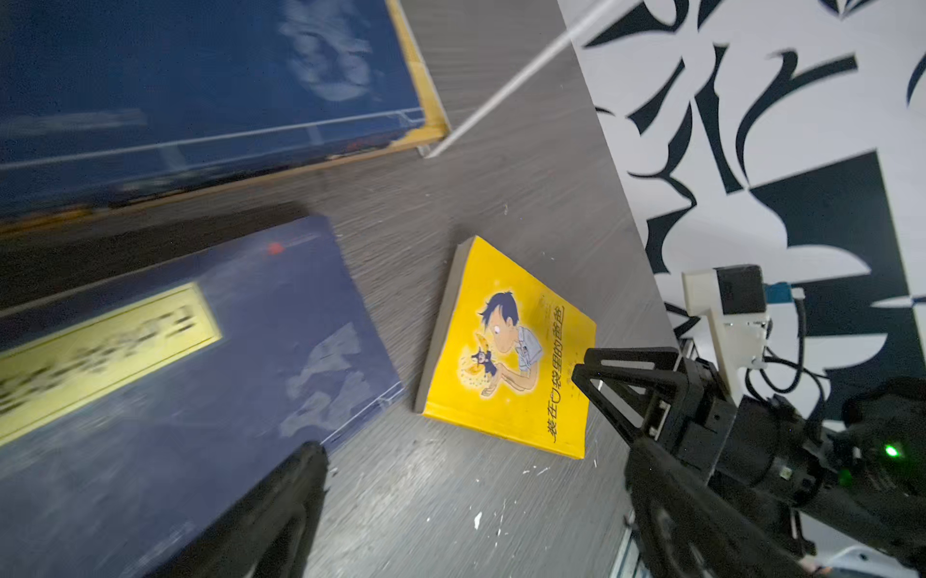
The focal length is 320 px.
Input: Are my fingertips within 10 in of the yellow label near (152, 323)? (Y/N)
Output: Y
Input: Are my fingertips within 10 in of the navy book near (175, 372)? (Y/N)
Output: Y
Input: Are my fingertips within 4 in of the yellow book near (512, 338)? (Y/N)
Output: N
